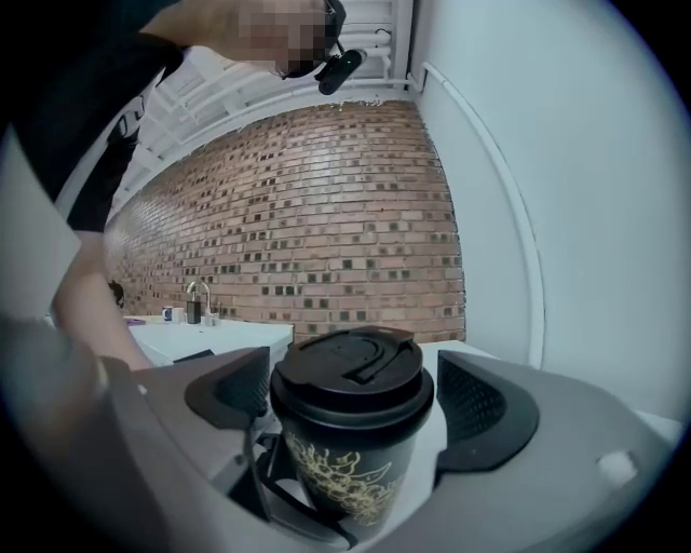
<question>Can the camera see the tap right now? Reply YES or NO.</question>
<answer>YES</answer>
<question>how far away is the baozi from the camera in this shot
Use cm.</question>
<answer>I can't tell, because I don't see any baozi.</answer>
